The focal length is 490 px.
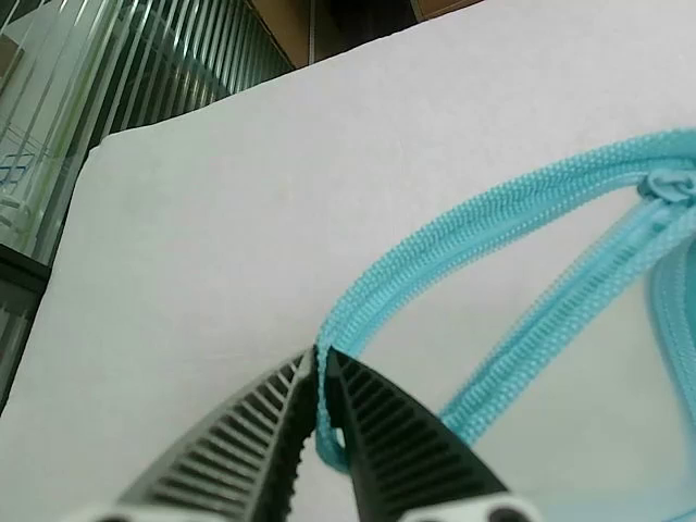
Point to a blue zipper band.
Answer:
[489, 218]

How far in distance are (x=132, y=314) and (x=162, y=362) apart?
5.1 cm

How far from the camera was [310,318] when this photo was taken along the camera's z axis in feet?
1.02

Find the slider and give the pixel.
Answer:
[669, 179]

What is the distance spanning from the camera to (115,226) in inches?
15.87

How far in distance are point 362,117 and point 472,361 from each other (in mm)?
183

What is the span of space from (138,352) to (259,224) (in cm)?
12.6

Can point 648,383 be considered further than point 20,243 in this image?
No

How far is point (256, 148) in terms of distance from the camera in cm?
37.3

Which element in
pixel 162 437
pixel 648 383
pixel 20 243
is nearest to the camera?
pixel 648 383

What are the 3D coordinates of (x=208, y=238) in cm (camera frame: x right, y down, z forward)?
(-10.4, -1.7, 36.3)

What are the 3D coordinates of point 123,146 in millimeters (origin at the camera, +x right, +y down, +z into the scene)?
(-197, -101, 431)

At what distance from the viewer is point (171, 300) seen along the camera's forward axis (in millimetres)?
357

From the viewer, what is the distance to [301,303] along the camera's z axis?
31.6 centimetres

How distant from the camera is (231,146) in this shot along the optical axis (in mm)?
383

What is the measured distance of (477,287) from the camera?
0.28m

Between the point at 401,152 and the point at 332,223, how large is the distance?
65 mm

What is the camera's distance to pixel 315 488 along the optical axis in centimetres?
27.2

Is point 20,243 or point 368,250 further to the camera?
point 20,243
